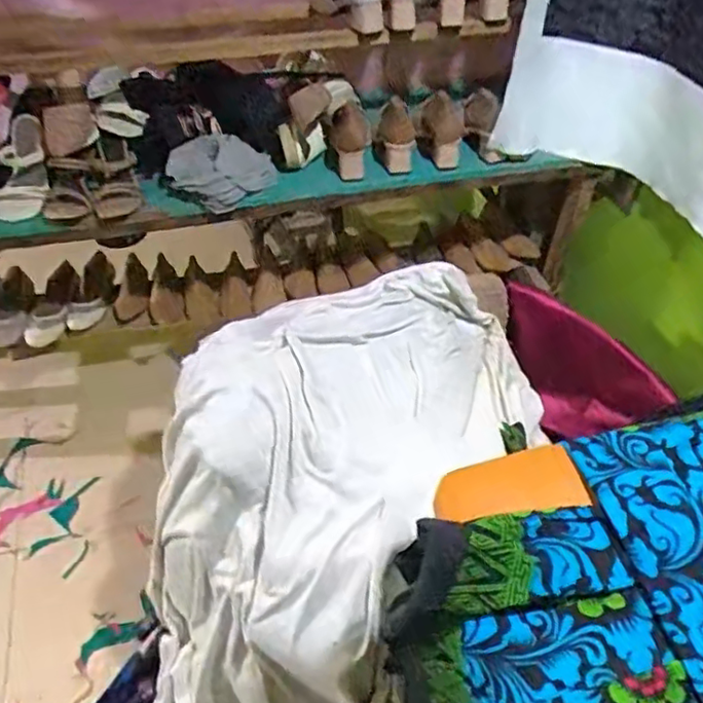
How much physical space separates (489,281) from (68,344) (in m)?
1.220

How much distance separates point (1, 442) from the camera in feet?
5.427

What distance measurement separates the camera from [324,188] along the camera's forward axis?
1.381 meters

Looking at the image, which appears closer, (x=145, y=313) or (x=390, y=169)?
(x=390, y=169)

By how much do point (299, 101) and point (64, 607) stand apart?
1160 mm

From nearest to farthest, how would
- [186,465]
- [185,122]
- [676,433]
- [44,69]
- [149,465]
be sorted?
[676,433], [186,465], [44,69], [185,122], [149,465]

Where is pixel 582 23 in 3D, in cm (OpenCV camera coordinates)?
(47.8, -68.0, 138.5)

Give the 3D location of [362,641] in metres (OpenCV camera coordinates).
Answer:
(0.013, 0.352, 0.811)

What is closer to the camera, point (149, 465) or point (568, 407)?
point (568, 407)

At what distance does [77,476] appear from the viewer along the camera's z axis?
5.441 feet

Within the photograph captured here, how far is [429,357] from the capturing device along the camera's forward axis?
100.3cm

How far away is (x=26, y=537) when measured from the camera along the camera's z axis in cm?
148.2

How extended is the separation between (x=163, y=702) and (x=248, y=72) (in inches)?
46.61

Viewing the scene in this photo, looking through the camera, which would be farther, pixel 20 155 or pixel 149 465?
pixel 149 465

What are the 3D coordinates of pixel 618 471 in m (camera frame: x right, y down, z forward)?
(0.290, 0.130, 0.726)

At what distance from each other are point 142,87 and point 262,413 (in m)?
0.972

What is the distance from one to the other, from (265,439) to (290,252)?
149.5 cm

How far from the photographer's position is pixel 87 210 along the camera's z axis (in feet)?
4.195

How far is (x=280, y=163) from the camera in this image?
4.377ft

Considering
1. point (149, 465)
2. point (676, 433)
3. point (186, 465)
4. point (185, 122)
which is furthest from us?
point (149, 465)

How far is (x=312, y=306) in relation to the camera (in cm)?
105.2

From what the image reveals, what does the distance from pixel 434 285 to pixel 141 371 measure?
1031 millimetres

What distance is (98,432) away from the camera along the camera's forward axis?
1.704 m
